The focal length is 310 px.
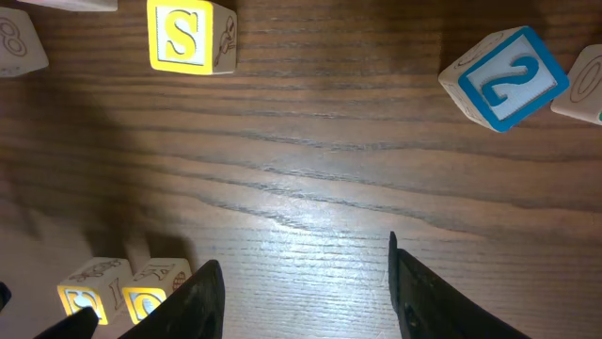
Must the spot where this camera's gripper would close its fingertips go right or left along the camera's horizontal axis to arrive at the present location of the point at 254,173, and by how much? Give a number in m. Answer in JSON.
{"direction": "left", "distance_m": 0.025}

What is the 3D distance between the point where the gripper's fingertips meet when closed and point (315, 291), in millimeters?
115

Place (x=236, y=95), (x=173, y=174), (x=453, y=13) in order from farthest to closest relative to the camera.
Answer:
(x=173, y=174), (x=236, y=95), (x=453, y=13)

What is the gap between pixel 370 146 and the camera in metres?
0.163

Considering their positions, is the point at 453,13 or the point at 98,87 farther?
the point at 98,87

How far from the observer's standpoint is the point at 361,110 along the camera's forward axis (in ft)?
0.517

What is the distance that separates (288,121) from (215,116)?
0.041 meters

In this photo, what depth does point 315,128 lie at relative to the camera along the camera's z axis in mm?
164

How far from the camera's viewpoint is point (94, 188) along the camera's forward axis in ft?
0.662

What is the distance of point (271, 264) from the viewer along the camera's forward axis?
19.8 cm

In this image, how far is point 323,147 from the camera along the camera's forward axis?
0.549ft

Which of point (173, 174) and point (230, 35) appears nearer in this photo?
point (230, 35)

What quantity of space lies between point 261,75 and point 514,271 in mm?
180

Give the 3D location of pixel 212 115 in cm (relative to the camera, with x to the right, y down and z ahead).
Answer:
(-4.8, -3.0, 17.2)

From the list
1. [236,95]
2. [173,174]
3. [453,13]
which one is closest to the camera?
[453,13]

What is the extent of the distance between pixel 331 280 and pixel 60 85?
0.670ft

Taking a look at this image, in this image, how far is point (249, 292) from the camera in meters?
0.209

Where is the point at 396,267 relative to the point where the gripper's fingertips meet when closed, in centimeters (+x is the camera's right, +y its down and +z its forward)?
(2.8, -0.6, -0.8)

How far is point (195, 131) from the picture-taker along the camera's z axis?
0.176 metres

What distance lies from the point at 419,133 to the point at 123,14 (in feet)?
0.552

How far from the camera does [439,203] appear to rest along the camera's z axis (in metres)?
0.167

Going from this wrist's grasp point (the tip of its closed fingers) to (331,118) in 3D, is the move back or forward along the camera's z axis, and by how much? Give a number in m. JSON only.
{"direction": "forward", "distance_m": 0.067}

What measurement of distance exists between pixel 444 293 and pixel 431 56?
11.7 cm

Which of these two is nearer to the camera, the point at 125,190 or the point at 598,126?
the point at 598,126

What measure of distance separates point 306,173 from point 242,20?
0.285 ft

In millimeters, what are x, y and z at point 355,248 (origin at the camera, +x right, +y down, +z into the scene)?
(34, 48, 184)

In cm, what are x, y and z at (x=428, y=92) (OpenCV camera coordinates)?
(6.4, -3.7, 15.0)
